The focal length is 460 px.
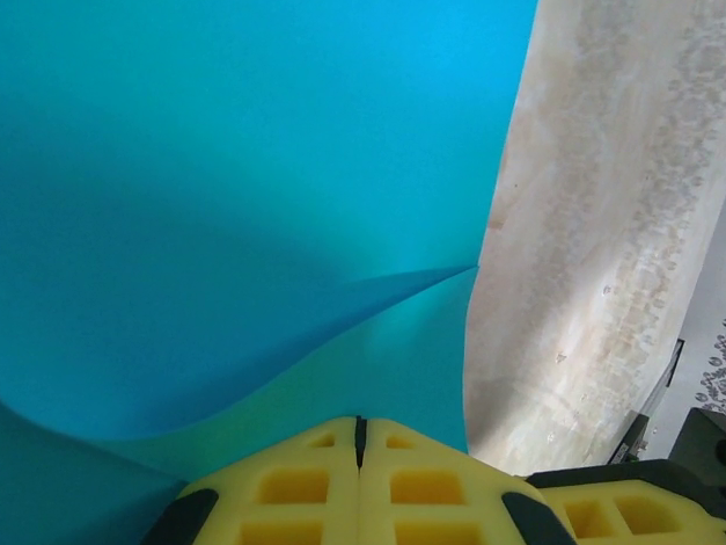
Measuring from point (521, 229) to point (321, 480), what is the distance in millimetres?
89

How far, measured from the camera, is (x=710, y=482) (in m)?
0.118

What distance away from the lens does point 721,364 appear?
0.629m

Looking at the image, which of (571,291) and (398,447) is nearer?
(398,447)

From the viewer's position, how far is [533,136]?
11.8cm

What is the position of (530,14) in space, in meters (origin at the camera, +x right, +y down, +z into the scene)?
(0.037, -0.056, 0.099)

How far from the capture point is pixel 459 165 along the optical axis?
0.094 metres

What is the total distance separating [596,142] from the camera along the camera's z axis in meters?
0.154

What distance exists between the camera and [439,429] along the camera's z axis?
4.84 inches

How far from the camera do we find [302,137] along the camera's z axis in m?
0.063

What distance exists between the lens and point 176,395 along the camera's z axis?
60 millimetres

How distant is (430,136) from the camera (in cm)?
8.4

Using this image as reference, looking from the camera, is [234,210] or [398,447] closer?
[234,210]

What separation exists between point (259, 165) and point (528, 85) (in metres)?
0.078

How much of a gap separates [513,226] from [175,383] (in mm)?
96

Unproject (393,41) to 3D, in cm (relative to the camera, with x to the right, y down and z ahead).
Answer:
(0.5, -3.5, 7.0)

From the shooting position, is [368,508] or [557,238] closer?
[368,508]

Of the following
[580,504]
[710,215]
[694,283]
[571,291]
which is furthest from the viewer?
[694,283]

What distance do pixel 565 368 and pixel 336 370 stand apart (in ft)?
0.529

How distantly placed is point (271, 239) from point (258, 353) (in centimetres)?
1.8

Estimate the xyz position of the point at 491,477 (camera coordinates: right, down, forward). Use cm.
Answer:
(1.9, 3.1, 6.8)

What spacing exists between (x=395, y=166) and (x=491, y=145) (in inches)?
1.30

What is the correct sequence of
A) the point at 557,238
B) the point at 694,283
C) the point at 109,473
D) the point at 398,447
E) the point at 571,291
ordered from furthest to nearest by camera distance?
the point at 694,283 → the point at 571,291 → the point at 557,238 → the point at 398,447 → the point at 109,473
